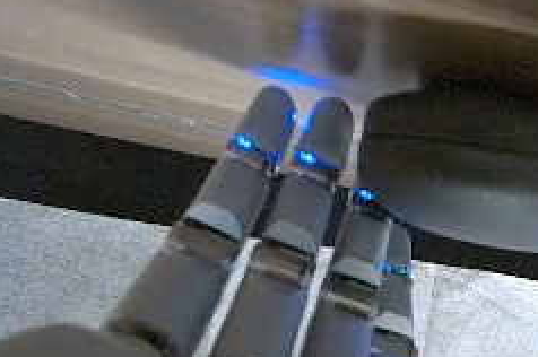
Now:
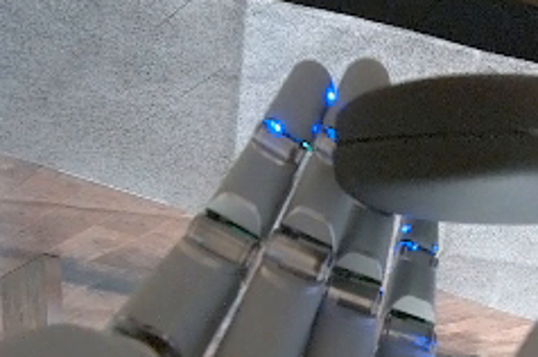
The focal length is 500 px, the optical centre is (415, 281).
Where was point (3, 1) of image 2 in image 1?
[10, 254]
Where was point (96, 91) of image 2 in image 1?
[81, 322]
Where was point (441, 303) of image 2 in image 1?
out of view
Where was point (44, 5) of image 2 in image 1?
[44, 255]
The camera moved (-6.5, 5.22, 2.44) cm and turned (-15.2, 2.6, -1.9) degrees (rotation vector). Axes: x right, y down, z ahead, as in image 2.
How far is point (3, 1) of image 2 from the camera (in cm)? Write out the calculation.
In image 1: (10, 254)
Lens distortion: small, but non-square pixels can throw off triangulation
Depth by eye ≈ 40.3 cm
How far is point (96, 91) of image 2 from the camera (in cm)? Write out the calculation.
In image 1: (81, 322)
Lens distortion: small, but non-square pixels can throw off triangulation
Depth by eye ≈ 43.8 cm
